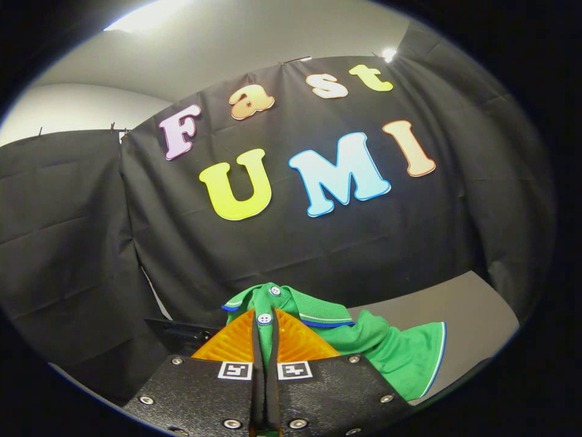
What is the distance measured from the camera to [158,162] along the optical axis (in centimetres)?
83.5

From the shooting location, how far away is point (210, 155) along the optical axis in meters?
0.85

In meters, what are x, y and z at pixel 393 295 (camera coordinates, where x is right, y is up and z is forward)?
(0.470, -0.386, 0.745)

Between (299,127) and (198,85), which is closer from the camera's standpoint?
(299,127)

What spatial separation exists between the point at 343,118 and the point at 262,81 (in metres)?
0.52

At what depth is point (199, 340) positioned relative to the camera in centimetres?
33.2

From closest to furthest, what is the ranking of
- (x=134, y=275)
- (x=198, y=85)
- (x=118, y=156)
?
(x=134, y=275), (x=118, y=156), (x=198, y=85)

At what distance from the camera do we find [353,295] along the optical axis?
0.78 metres

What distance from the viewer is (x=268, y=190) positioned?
0.83 meters

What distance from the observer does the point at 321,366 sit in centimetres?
6.1

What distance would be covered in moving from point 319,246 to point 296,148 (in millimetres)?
483

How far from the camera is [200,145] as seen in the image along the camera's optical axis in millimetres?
848

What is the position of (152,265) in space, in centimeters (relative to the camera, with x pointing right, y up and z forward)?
(-66.2, -25.7, 76.3)

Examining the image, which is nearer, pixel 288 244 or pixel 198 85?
pixel 288 244

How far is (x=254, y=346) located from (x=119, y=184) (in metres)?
1.19

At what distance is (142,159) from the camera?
2.725 ft

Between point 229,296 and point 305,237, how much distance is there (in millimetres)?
472
